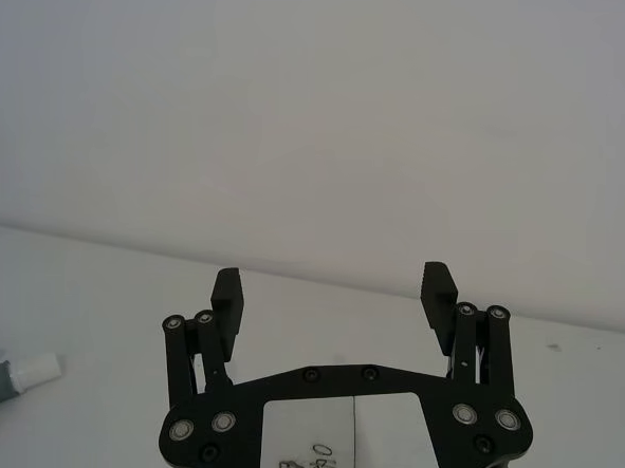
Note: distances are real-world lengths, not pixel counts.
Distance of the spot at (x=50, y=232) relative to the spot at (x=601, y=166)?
64.2 cm
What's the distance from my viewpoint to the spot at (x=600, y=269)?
42.6 cm
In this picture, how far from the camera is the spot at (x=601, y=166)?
37.9 cm
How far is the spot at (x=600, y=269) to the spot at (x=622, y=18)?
23.6 cm
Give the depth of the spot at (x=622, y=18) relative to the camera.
32.5 cm
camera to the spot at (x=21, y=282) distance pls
45.8 cm
